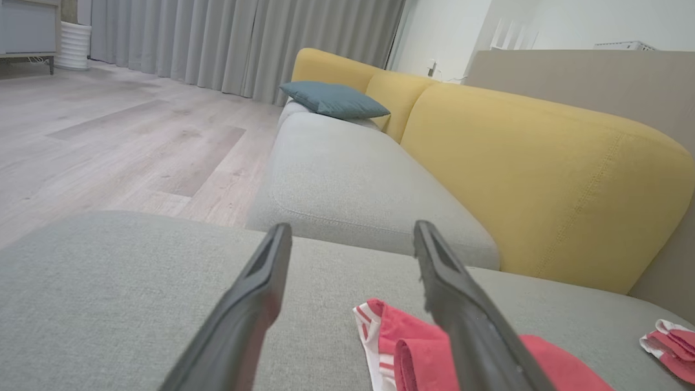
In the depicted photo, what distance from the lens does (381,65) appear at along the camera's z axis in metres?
3.61

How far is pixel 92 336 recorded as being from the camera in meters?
0.23

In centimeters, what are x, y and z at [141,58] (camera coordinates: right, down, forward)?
(-214.1, -142.6, 327.1)

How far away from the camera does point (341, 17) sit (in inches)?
133.04

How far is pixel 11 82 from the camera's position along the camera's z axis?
186.5 cm

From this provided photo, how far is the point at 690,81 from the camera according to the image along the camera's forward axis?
71.5 cm

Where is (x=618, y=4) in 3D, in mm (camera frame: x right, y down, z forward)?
(1097, -776, 1232)

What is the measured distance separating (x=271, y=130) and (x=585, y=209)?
7.318 ft

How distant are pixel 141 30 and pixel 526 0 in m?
3.45

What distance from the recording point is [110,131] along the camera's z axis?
1587 mm

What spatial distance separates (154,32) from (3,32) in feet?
5.19

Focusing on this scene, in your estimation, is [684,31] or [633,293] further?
[684,31]

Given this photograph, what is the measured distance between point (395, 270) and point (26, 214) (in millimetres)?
1069

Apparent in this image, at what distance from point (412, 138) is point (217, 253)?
128.2 cm

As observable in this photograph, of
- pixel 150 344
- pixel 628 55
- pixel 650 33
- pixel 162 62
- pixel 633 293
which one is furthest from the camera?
pixel 162 62

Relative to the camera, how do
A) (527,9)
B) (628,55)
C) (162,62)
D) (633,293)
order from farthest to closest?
(162,62) > (527,9) > (628,55) > (633,293)

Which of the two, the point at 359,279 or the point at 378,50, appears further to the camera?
the point at 378,50

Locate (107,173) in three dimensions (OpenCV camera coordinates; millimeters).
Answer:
(-915, -84, 1193)

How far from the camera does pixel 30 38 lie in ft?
6.52

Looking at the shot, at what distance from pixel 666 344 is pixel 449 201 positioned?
20.77 inches

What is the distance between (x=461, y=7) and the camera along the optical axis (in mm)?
2030

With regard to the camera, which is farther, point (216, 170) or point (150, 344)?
point (216, 170)

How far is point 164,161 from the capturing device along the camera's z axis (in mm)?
1434
